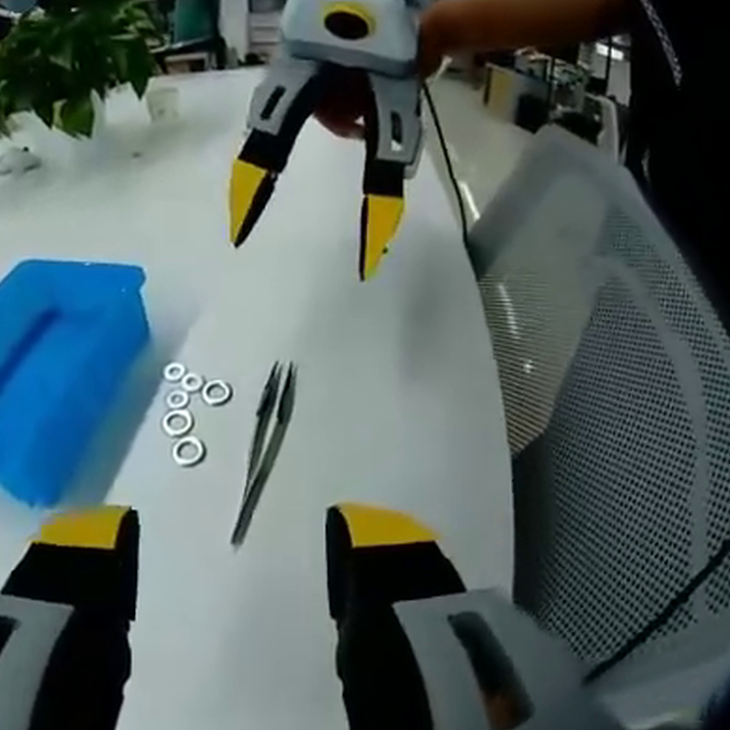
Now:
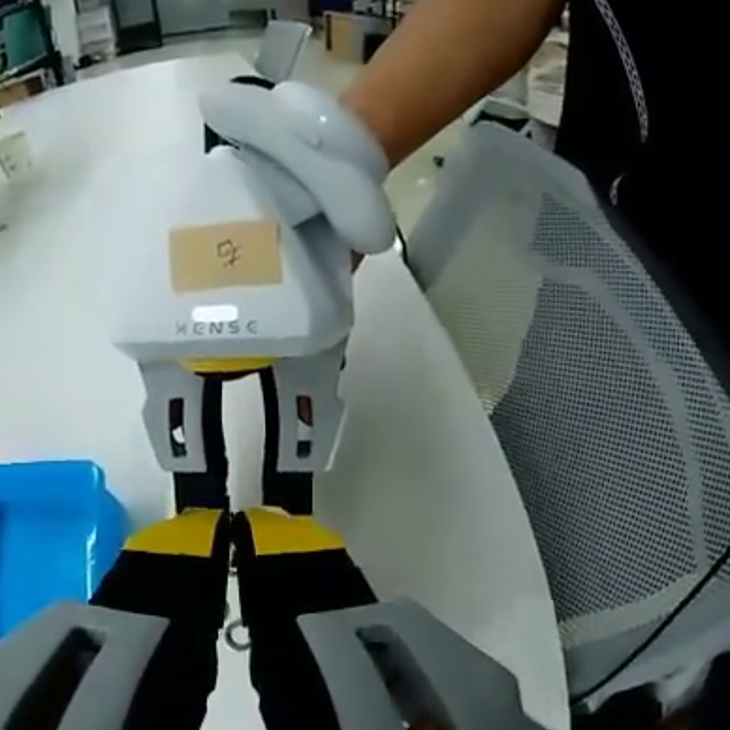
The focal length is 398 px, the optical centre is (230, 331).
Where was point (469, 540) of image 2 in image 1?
[445, 464]
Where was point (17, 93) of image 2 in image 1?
[180, 68]
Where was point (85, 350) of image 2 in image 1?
[173, 237]
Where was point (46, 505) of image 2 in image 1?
[90, 320]
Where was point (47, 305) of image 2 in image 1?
[156, 206]
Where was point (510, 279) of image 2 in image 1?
[554, 266]
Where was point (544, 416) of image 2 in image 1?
[560, 394]
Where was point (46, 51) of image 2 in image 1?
[211, 35]
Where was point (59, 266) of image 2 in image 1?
[175, 185]
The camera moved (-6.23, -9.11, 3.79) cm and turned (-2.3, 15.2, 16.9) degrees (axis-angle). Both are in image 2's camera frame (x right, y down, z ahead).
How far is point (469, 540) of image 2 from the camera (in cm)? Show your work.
In image 1: (445, 464)
Lens distortion: too large to triangulate
Depth ≈ 18.5 cm
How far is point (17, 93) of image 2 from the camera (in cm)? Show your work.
In image 1: (180, 68)
Lens distortion: too large to triangulate
Depth ≈ 217.0 cm
